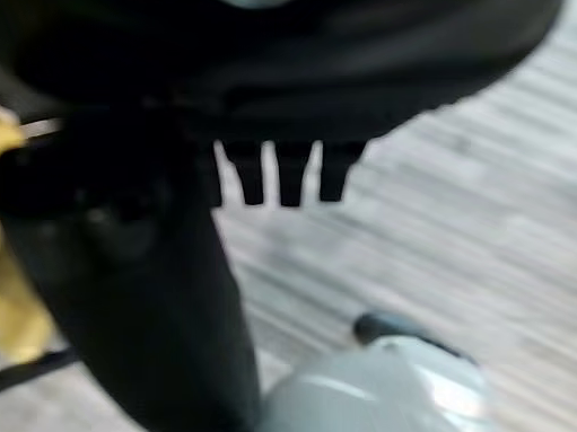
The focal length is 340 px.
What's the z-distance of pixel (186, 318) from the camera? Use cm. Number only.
7.1
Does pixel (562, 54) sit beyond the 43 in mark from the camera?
No
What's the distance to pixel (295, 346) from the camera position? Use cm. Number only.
57.7
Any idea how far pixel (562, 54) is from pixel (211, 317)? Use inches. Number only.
30.4
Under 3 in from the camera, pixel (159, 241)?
Yes
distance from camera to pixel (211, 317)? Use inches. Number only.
3.0
